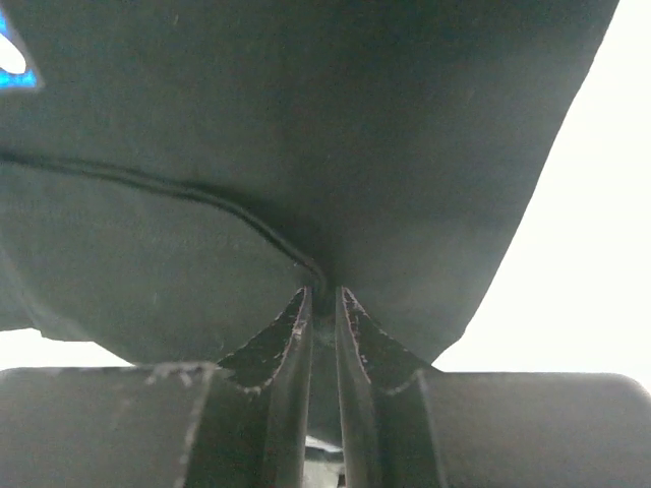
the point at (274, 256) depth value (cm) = 15.7
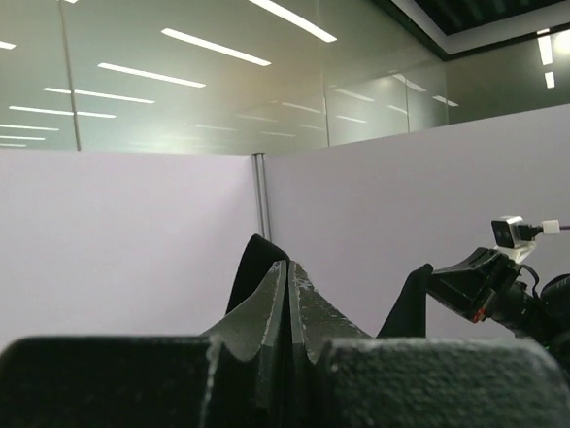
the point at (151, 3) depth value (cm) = 128.0
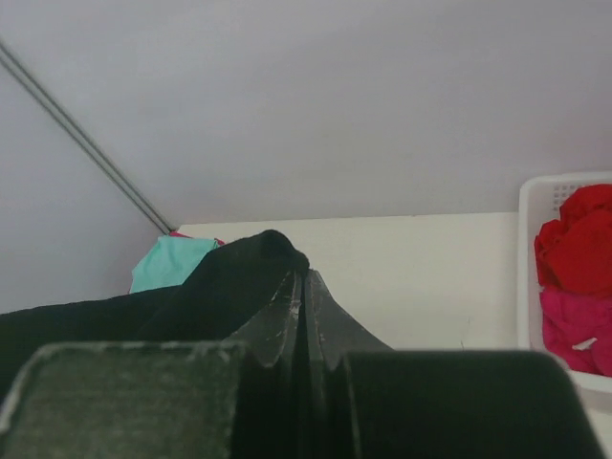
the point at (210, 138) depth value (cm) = 81.4
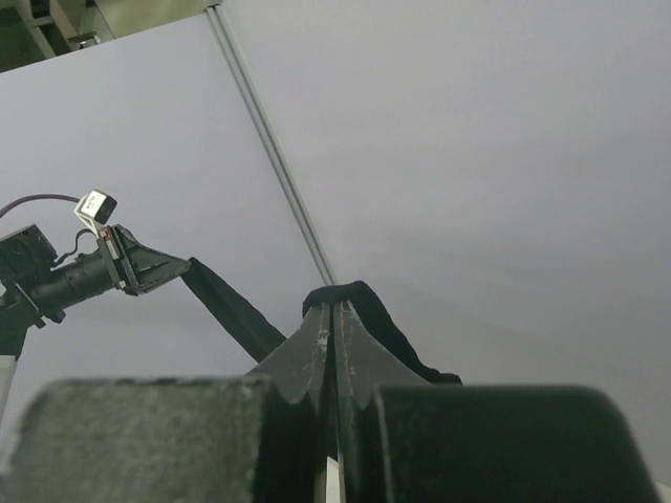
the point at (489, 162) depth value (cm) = 56.7
